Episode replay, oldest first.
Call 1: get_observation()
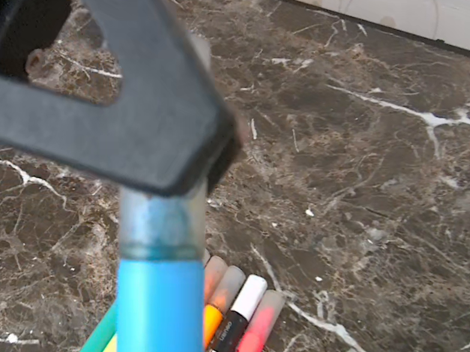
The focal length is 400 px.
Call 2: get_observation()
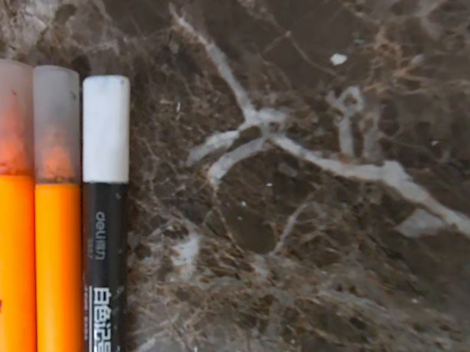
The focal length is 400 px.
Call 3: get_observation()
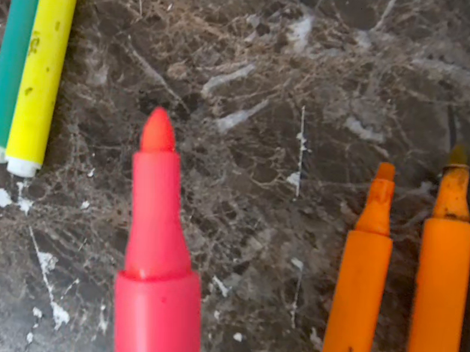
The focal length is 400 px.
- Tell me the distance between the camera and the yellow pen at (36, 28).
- approximately 16.5 cm
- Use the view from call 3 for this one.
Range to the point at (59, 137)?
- approximately 17.3 cm
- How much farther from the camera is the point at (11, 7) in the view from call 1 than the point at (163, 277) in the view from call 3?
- 2.1 cm
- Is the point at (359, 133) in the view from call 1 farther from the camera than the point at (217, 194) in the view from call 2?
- yes
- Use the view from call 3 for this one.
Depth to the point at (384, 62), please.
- approximately 18.2 cm
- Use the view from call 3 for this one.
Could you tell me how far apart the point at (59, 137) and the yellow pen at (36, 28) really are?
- approximately 4.4 cm
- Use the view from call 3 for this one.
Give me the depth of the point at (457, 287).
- approximately 15.5 cm
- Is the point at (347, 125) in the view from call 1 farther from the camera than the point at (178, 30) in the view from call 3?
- yes
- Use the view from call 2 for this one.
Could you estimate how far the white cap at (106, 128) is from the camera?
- approximately 12.4 cm
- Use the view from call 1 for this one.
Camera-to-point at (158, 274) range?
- approximately 6.2 cm
